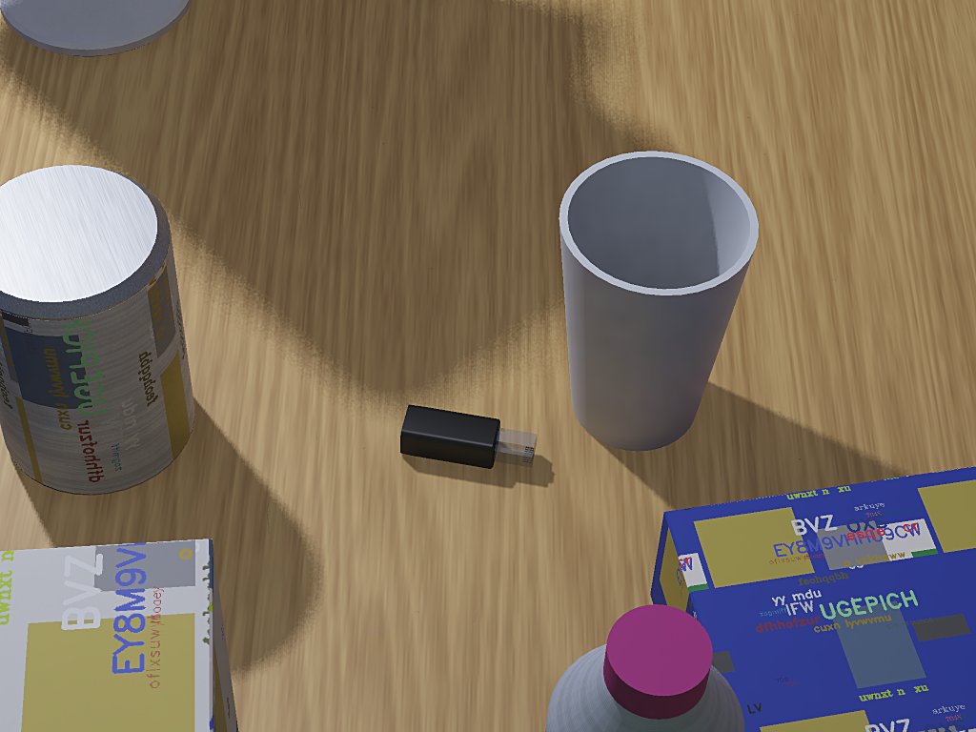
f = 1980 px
**Question:** Quick sanity check: the plug at (463, 438) more than 180 cm out from the camera? Write 1 for yes and 0 for no.
**Answer:** 0

**Question:** What's the depth of the cup at (639, 330) in this frame?
**Answer:** 70.8 cm

**Question:** In this photo, does the surface at (557, 294) lie less than 40 cm from the point the shot was taken from? Write 1 for yes and 0 for no.
**Answer:** 0

**Question:** Along the viewing direction, how far away is the can at (90, 332)?
**Answer:** 68.0 cm

**Question:** Does the gap between the lens and the surface at (539, 74) exceed 60 cm? Write 1 for yes and 0 for no.
**Answer:** 1

**Question:** Which is nearest the camera out of the surface at (902, 641) and the surface at (412, 142)?
**Answer:** the surface at (902, 641)

**Question:** distance camera the surface at (451, 412)
**Answer:** 76.7 cm

